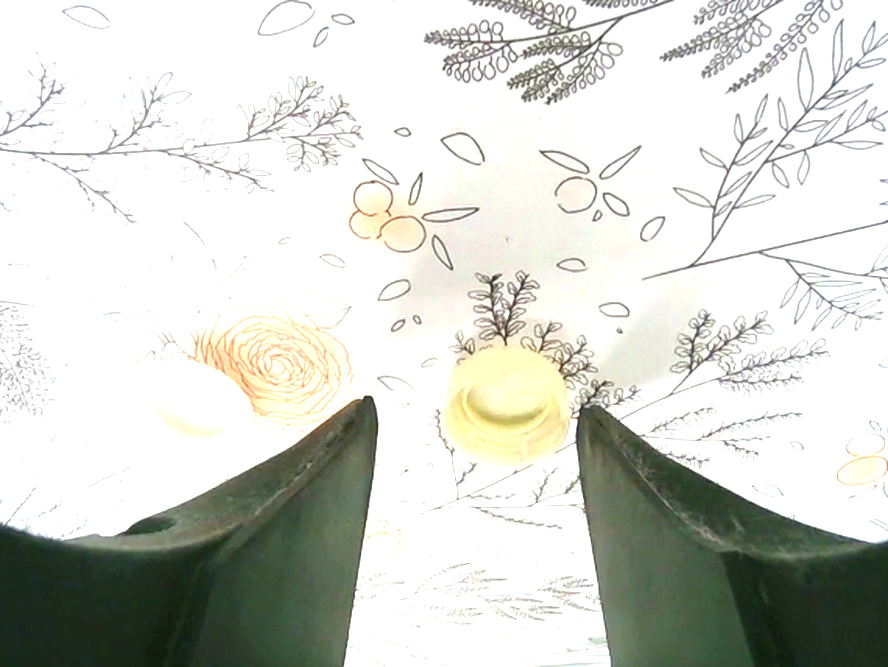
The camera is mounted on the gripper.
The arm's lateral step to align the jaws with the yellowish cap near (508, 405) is 0.008 meters to the right.
